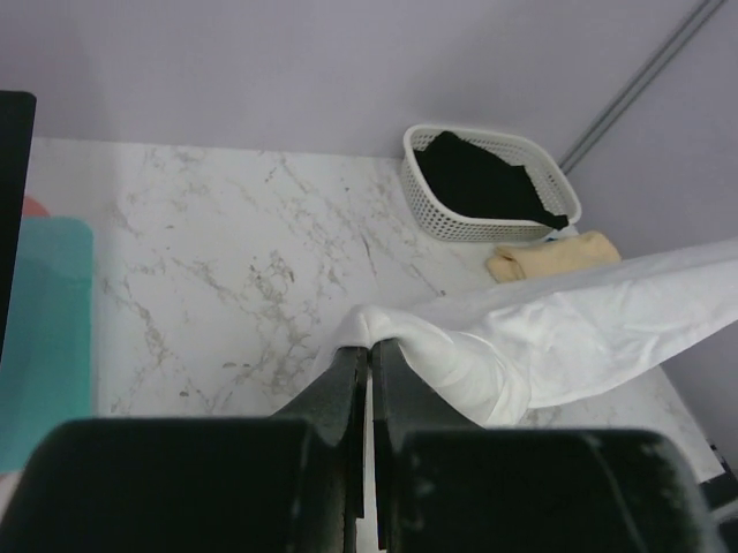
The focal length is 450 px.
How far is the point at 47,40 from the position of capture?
555mm

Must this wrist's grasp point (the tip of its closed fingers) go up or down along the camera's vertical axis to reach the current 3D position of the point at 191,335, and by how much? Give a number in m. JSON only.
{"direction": "down", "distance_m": 0.054}

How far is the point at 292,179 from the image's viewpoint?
78.0 cm

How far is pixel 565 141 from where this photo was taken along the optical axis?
1021mm

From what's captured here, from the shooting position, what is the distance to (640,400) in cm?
77.1

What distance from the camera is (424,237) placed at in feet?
2.656

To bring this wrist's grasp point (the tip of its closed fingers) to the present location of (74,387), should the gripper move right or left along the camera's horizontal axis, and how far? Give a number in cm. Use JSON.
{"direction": "left", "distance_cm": 31.6}

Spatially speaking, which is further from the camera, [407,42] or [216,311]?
[407,42]

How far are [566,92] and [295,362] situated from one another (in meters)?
0.741

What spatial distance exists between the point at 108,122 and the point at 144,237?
19.9 cm

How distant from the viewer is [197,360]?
0.556 m

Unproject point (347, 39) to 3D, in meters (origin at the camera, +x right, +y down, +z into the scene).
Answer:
(-0.042, -0.354, 0.666)

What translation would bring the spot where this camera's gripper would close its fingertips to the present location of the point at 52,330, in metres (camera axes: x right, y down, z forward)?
(-0.355, 0.039, 0.345)

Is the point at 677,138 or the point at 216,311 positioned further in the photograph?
the point at 677,138

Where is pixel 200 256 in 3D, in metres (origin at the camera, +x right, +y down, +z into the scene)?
(-0.248, -0.031, 0.637)

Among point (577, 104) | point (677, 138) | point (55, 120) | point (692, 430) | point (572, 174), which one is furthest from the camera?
point (572, 174)

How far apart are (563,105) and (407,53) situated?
1.285 ft

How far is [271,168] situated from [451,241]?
1.124 ft

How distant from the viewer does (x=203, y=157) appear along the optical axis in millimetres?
738

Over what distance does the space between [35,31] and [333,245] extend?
46.4 cm

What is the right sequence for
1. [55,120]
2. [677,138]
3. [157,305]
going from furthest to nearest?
1. [677,138]
2. [55,120]
3. [157,305]

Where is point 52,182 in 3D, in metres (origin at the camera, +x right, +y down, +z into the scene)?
(-0.449, -0.133, 0.621)

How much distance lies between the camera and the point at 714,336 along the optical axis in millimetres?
811

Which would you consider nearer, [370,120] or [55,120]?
[55,120]

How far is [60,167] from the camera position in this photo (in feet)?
2.091

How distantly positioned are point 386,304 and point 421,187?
21.2 centimetres

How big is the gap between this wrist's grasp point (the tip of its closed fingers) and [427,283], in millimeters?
607
